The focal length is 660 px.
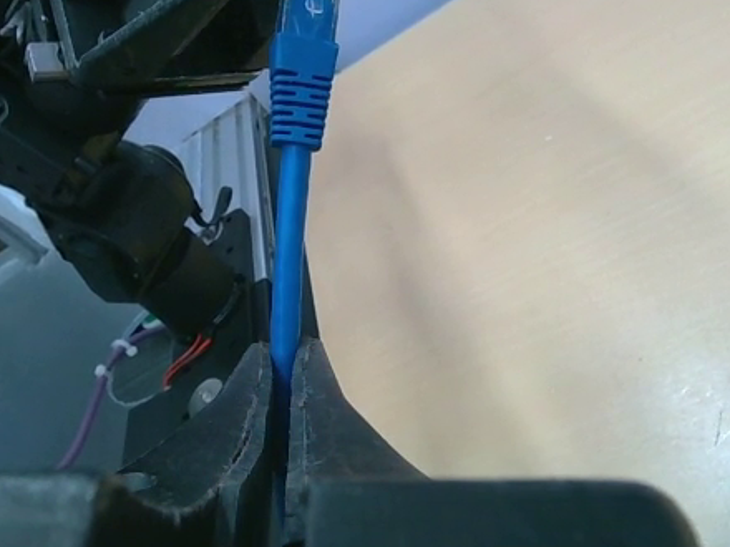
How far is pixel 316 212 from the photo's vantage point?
0.50 m

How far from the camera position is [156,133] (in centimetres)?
69.7

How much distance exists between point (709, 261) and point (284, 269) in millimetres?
247

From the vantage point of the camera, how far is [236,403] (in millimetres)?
103

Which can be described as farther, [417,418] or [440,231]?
[440,231]

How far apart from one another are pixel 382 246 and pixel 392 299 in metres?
0.05

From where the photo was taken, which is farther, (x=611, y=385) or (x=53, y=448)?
(x=53, y=448)

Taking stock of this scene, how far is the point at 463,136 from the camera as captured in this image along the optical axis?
1.520 ft

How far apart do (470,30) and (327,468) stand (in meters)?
0.53

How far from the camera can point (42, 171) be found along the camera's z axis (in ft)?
1.00

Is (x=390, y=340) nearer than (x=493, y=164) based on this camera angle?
Yes

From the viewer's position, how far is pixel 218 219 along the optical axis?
0.55 meters

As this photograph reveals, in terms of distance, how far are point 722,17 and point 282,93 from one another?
14.57 inches

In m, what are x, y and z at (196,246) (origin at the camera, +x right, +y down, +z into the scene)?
(-0.113, -0.018, 0.431)

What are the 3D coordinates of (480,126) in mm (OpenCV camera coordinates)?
(79, -102, 461)

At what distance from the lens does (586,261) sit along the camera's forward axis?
0.35 metres

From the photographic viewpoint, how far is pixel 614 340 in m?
0.31
